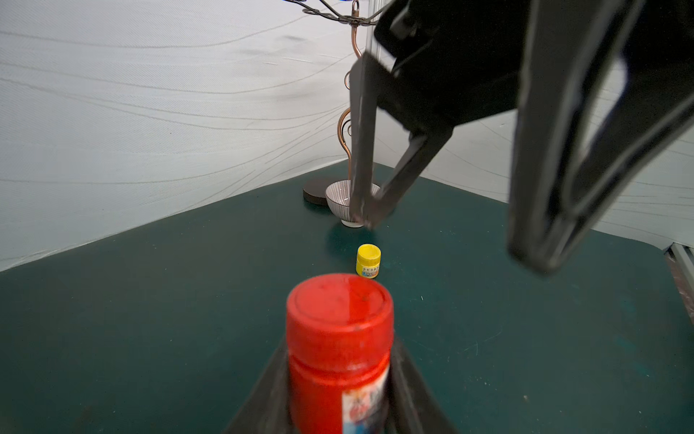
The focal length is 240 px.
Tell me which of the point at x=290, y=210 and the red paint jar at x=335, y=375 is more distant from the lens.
the point at x=290, y=210

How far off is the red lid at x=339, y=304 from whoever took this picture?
76 mm

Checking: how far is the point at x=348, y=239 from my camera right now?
420 mm

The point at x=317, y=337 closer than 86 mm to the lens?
yes

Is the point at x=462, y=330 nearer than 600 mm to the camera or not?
yes

